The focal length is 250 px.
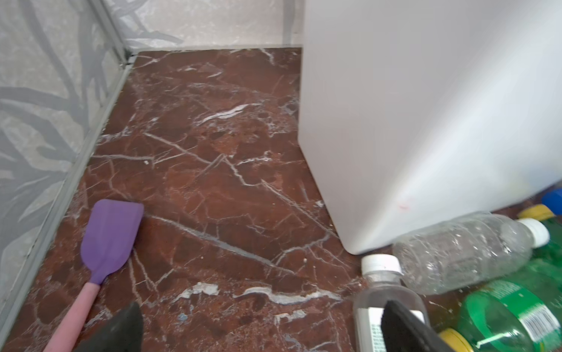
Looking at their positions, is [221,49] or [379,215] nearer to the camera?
[379,215]

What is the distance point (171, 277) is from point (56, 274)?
149mm

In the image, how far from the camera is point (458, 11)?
11.6cm

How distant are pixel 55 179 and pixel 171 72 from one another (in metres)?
0.281

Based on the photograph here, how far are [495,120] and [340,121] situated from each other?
12.5 centimetres

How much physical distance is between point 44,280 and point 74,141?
0.257 meters

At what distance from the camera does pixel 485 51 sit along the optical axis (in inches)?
4.33

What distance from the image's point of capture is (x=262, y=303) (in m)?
0.298

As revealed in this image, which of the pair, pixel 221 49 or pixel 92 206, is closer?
pixel 92 206

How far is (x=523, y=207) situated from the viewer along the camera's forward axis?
0.372m

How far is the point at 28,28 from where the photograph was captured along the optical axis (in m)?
0.363

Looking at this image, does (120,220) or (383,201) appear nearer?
(383,201)

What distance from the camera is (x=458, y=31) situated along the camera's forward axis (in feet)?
0.386

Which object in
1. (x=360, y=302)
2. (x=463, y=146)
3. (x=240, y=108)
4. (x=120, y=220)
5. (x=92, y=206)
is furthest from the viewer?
(x=240, y=108)

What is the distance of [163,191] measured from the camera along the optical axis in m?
0.368

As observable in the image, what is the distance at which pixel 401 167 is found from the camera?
0.591 feet

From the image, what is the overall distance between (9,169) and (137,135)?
175 mm

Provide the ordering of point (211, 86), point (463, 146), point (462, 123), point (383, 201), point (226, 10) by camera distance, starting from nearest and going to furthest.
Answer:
point (462, 123) → point (463, 146) → point (383, 201) → point (211, 86) → point (226, 10)

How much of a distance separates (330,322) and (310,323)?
0.022 m

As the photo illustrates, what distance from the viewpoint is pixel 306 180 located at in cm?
38.5

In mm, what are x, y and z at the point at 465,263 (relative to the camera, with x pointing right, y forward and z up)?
(182, 267, -81)

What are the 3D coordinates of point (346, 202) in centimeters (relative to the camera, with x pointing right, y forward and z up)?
(7.2, 28.7, -2.7)

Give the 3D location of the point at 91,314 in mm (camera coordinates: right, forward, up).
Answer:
(-222, 283, -151)
